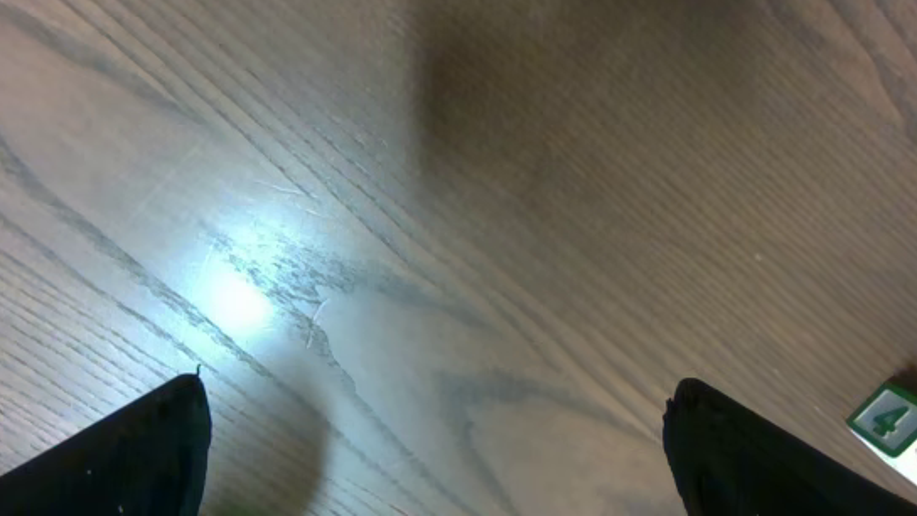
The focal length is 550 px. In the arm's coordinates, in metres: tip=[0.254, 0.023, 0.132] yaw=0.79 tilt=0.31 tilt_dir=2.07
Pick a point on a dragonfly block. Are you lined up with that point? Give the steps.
Dragonfly block: pixel (912, 437)
Going straight down, the gripper lands at: (406, 239)
Error right in the image ≈ 0.222 m
Error up in the image ≈ -0.085 m
Image right, in the arm's axes = (cos(yaw), sin(yaw)) = (cos(0.79), sin(0.79)) = (0.704, 0.710)
Image up, in the arm's axes = (-sin(yaw), cos(yaw)) = (-0.710, 0.704)
Move = error right × image right + error up × image up = 0.222 × (0.704, 0.710) + (-0.085) × (-0.710, 0.704) = (0.217, 0.098) m
Target = tip + move = (0.254, 0.023) + (0.217, 0.098) = (0.471, 0.121) m
Length of the move = √(0.217² + 0.098²) = 0.238 m
Lined up (within 0.02 m)? 0.238 ≥ 0.02, so no
